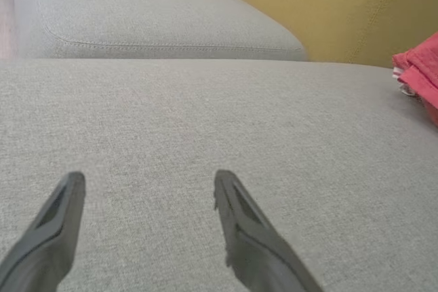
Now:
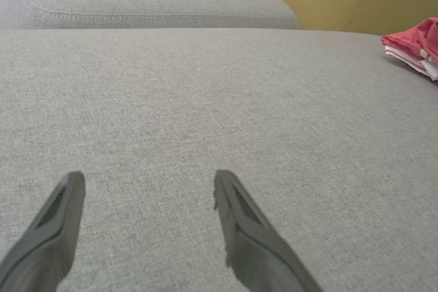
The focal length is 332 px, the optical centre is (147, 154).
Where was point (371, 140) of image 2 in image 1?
[366, 169]
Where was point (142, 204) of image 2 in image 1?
[151, 221]
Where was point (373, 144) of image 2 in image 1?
[368, 173]
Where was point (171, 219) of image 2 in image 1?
[177, 235]
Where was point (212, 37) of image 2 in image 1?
[221, 68]
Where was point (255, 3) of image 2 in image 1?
[263, 35]
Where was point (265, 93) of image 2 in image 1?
[268, 123]
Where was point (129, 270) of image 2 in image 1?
[139, 279]
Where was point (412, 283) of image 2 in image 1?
out of view
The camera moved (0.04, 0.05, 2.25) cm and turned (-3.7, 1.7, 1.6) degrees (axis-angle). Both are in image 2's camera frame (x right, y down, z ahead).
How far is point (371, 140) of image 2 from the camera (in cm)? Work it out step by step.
Same point in image 1: (366, 169)
Lens distortion: small
Without the rotation = (366, 169) rotated by (3.7, -1.7, -1.6) degrees = (352, 142)
Disparity in x = 352 - 371 = -19 px
Pixels from centre = 352 - 147 = 205 px
Depth = (focal length × move right - pixels from centre × move ahead) / disparity = (332 × 0.04 - 205 × 2.25) / (-19) = (13.28 - 461.25) / (-19) = -447.97 / (-19) = 23.6 cm
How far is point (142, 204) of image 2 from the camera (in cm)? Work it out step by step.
Same point in image 1: (151, 221)
Lens distortion: small
Without the rotation = (151, 221) rotated by (3.7, -1.7, -1.6) degrees = (143, 199)
Disparity in y = 199 - 204 = -5 px, too small to triangulate
Depth ≈ 16.4 cm
